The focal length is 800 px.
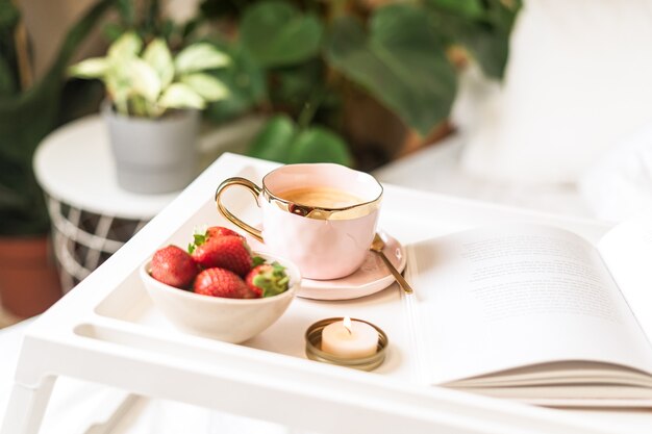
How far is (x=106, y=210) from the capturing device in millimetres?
1424

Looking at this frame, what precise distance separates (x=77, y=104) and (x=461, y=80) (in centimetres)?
94

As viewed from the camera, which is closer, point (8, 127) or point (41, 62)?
point (8, 127)

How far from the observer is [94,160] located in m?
1.60

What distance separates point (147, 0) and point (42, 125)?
37 centimetres

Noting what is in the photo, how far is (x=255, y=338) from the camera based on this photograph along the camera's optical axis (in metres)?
0.69

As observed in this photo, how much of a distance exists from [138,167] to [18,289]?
2.00 ft

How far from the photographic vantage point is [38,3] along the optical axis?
2.05 metres

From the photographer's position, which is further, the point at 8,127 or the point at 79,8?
the point at 79,8

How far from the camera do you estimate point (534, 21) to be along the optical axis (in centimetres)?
157

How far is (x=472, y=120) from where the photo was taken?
1688 mm

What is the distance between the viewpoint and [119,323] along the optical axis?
64cm

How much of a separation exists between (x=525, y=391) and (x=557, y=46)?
1.06 meters

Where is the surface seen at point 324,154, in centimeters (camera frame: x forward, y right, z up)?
(159, 0, 12)

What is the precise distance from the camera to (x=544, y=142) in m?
1.55

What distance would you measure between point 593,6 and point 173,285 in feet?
3.91

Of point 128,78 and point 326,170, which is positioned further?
point 128,78

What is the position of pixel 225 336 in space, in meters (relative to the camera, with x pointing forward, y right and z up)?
(0.65, -0.08, -0.10)

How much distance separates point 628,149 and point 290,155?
638 millimetres

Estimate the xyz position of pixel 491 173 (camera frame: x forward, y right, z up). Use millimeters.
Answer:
(1618, 335, 89)

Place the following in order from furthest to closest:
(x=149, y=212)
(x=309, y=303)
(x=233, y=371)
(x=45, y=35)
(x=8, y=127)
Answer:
(x=45, y=35) > (x=8, y=127) > (x=149, y=212) > (x=309, y=303) > (x=233, y=371)

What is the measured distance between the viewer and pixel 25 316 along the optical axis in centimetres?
187

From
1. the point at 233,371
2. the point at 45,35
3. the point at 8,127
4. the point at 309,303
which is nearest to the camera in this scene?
the point at 233,371
